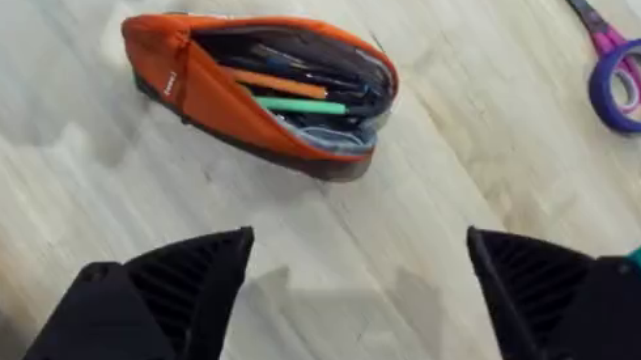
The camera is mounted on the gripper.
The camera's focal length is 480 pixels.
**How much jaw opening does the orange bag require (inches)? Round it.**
4 inches

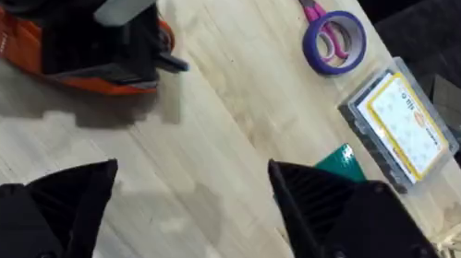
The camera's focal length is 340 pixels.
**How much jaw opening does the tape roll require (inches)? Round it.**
4 inches

